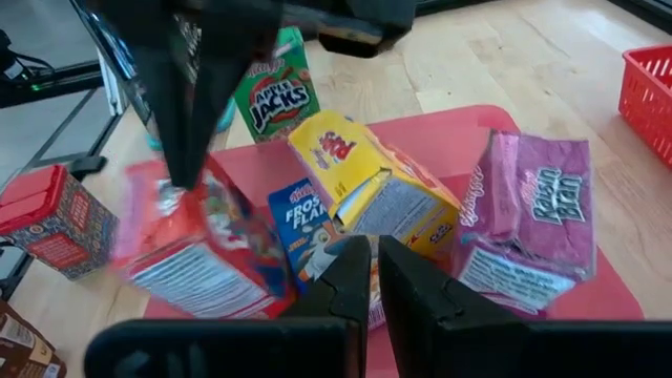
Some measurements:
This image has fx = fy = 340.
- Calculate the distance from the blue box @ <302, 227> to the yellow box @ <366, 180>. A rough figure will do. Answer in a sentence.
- distance from the blue box @ <302, 227> to the yellow box @ <366, 180> is roughly 10 centimetres
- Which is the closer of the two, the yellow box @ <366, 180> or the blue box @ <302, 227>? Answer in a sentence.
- Depth-wise, of the yellow box @ <366, 180> and the blue box @ <302, 227>, the nearer is the yellow box.
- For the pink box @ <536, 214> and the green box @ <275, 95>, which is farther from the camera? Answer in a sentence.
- For the pink box @ <536, 214> versus the green box @ <275, 95>, the deeper object is the green box.
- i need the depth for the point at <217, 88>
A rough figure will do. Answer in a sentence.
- In camera coordinates, the point at <217, 88> has a depth of 14 centimetres.
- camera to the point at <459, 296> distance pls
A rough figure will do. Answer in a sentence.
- Relative to the camera, the point at <459, 296> sits at a depth of 7 centimetres.
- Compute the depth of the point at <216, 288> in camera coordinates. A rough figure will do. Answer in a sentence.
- Relative to the camera, the point at <216, 288> sits at a depth of 15 centimetres.
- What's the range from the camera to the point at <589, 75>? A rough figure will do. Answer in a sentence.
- The distance from the camera to the point at <589, 75> is 37 centimetres.
